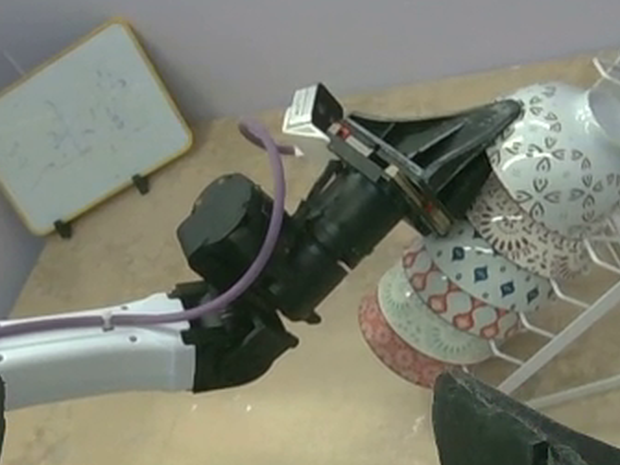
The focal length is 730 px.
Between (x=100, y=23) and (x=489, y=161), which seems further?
(x=100, y=23)

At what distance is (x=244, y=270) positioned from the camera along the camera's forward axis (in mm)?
502

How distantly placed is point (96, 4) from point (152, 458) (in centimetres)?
63.4

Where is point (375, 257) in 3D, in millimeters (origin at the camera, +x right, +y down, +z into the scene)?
(71, 29, 819)

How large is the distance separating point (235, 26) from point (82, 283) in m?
0.415

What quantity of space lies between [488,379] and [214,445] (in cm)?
29.1

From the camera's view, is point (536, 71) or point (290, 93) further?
point (290, 93)

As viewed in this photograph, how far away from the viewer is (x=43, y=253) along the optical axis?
1.121 metres

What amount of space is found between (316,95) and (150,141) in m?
0.547

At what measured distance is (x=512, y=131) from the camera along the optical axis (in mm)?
513

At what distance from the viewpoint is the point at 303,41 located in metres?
0.984

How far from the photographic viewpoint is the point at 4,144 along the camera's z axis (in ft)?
3.505

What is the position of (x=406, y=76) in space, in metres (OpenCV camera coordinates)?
(0.122, -0.199, 0.984)

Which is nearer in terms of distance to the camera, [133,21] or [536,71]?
[536,71]

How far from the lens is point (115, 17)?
103.2cm

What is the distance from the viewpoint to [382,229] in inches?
21.01

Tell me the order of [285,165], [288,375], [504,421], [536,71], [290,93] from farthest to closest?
[290,93] > [285,165] > [536,71] > [288,375] > [504,421]

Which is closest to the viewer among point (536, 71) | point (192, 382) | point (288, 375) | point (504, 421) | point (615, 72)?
point (504, 421)

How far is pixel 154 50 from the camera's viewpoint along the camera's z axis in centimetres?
106.3

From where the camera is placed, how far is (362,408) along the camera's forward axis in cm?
70.7

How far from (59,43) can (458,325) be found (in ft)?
2.642

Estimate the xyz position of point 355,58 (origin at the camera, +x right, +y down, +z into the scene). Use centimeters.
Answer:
(5.6, -22.4, 98.2)

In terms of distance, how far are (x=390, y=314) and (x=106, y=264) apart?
1.801 ft
